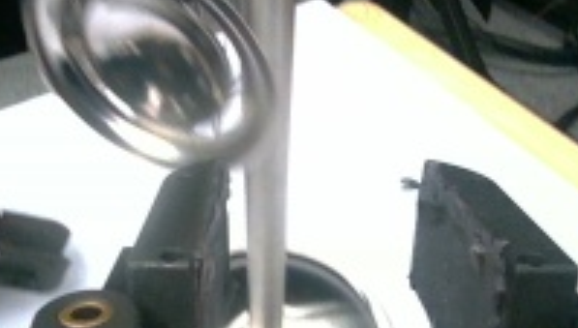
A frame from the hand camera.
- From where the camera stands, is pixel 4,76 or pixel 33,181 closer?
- pixel 33,181
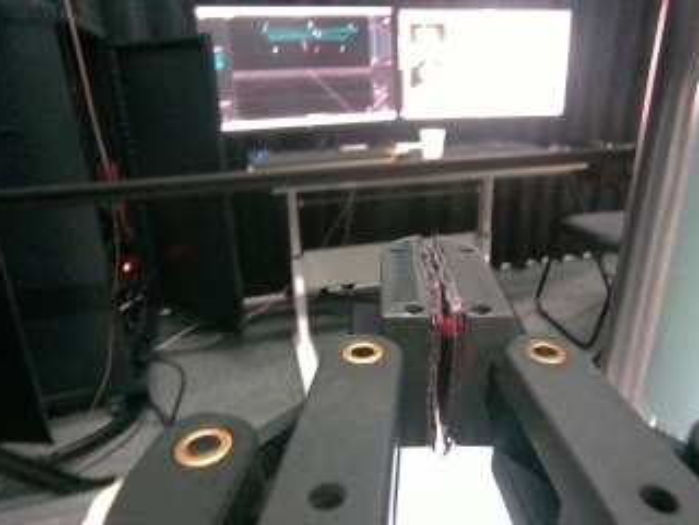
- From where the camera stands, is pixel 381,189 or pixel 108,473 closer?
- pixel 108,473
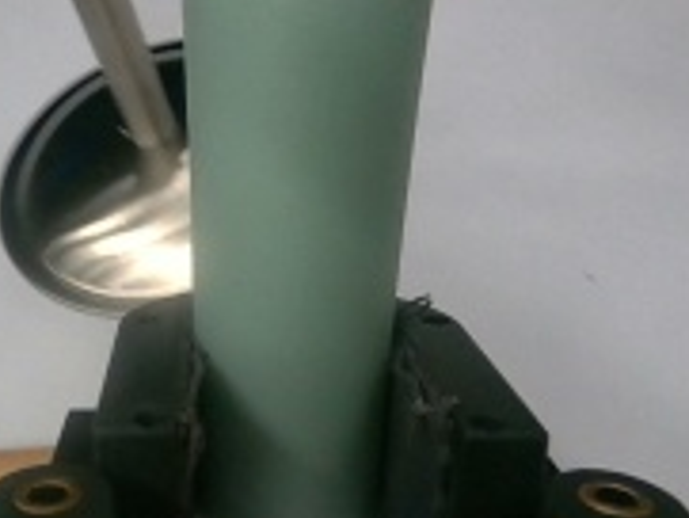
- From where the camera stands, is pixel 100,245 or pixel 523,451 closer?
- pixel 523,451
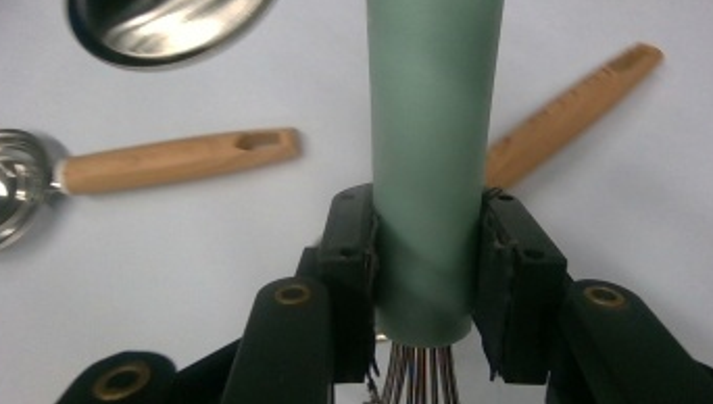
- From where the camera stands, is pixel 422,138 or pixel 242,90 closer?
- pixel 422,138
